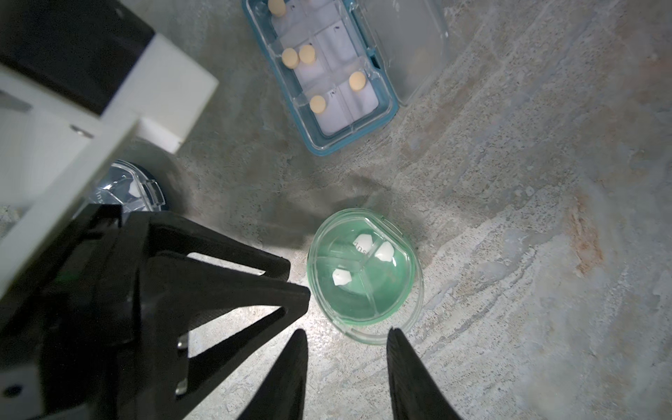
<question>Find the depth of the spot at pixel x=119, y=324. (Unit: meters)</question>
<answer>About 0.072 m.</answer>
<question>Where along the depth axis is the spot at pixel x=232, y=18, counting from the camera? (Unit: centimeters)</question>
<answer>I'd estimate 17.7 cm.</answer>
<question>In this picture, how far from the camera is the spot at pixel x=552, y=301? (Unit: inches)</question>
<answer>Around 7.1 in.</answer>
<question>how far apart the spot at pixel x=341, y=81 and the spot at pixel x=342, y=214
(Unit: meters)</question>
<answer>Straight line: 0.091 m.</answer>
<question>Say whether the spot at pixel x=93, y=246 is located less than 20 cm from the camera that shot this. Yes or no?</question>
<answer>yes</answer>
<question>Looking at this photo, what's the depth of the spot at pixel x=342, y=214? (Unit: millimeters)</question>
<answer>I'd estimate 172 mm.</answer>
